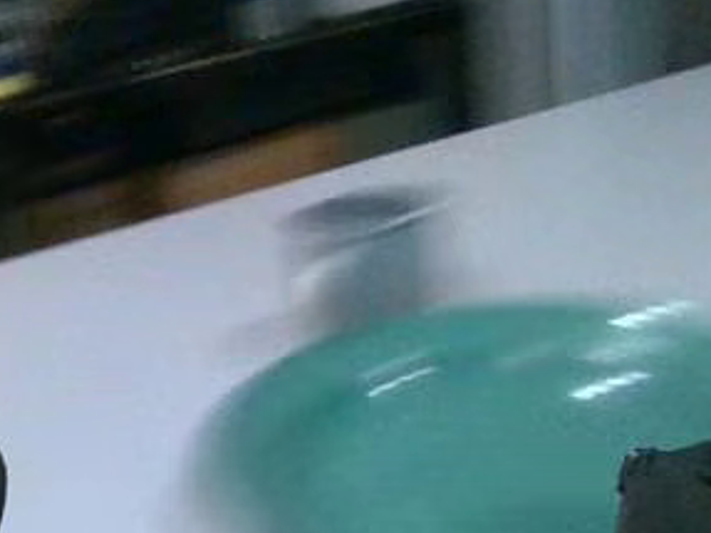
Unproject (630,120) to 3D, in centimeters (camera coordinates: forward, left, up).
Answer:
(98.2, -24.4, 12.9)

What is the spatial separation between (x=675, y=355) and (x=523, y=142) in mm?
530

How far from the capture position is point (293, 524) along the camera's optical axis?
363 millimetres

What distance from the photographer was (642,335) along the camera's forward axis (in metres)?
0.474

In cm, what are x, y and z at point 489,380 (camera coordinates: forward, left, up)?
(47.3, -6.0, -5.3)

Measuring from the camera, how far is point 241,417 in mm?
420

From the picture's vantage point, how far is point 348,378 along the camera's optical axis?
18.79 inches

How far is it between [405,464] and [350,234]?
0.460ft

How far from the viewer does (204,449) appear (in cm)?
46.6

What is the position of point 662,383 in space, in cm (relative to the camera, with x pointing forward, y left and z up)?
(44.1, -12.7, -5.0)

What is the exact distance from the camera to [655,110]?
1.007 meters

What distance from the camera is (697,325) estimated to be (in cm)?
46.7

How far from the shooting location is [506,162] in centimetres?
90.9

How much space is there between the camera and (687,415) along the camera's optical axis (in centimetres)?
41.7
